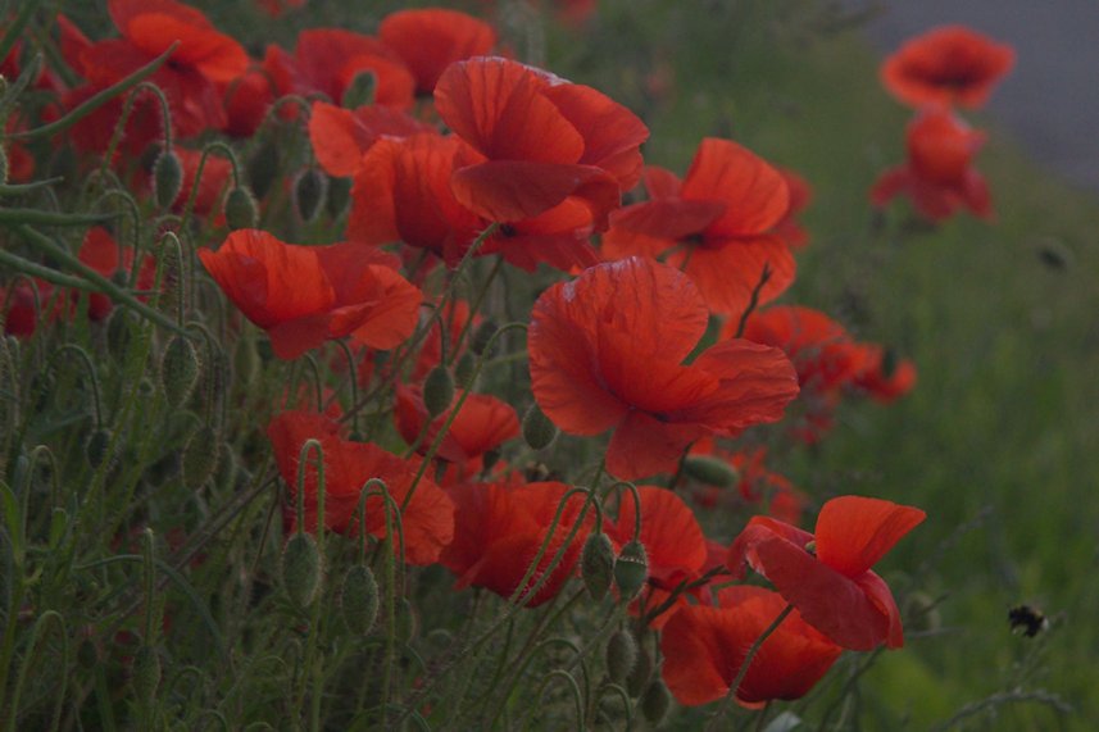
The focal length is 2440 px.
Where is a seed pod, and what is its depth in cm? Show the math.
Position in the image: (302, 569)
Opposite edges: (300, 532), (303, 609)
Size in pixels = sqrt((303 - 300)^2 + (609 - 532)^2) = 77 px
Physical size ≈ 2.0 cm
Depth = focal length * physical size / size in pixels = 2440 * 2.0 / 77 = 63.4 cm
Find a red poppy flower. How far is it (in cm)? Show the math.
Position in the image: (644, 368)
Opposite edges: (531, 324), (780, 414)
Size in pixels = sqrt((780 - 531)^2 + (414 - 324)^2) = 265 px
Physical size ≈ 7.1 cm
Depth = focal length * physical size / size in pixels = 2440 * 7.1 / 265 = 65.4 cm
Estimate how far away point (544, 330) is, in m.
0.649
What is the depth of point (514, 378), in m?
0.916
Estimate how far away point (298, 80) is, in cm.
91.3
